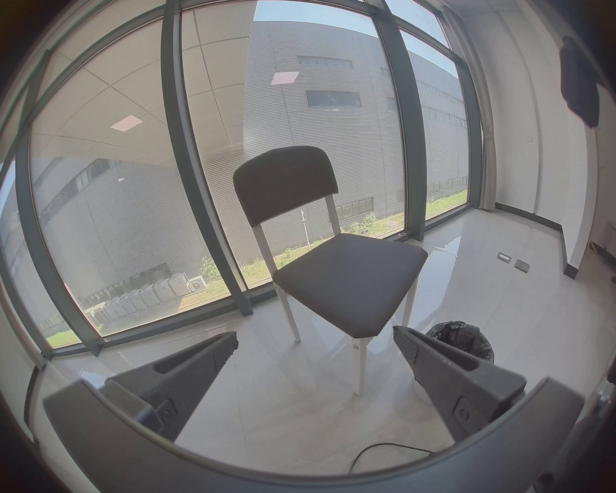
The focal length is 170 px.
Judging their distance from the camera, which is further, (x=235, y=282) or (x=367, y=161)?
(x=367, y=161)

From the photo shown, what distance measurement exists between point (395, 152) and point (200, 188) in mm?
1346

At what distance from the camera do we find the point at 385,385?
48.4 cm

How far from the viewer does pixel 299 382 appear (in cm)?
56.6

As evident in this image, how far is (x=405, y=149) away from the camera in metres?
1.124

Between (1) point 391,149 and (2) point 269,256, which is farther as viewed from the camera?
(1) point 391,149

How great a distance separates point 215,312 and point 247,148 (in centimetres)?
98.5

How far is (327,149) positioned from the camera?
0.948 m

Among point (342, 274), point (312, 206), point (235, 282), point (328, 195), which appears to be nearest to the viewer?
point (342, 274)

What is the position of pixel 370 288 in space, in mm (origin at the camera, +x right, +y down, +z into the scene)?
(145, 98, 375)

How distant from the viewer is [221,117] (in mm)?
669

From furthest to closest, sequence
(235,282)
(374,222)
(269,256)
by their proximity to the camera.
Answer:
1. (374,222)
2. (235,282)
3. (269,256)

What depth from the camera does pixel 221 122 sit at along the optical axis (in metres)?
0.678

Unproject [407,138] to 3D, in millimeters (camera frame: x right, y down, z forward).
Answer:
(775, -839, 1056)

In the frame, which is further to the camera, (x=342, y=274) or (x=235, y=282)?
(x=235, y=282)

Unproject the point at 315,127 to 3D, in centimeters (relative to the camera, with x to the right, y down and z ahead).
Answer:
(4.5, -69.7, 87.1)

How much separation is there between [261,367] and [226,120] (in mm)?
1199

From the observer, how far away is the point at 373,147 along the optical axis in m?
1.053

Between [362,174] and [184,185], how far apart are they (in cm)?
106.3

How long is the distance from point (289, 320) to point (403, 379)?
517mm

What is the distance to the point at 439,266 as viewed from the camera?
987mm

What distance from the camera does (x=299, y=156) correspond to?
21.04 inches

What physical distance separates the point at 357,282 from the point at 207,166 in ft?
2.882
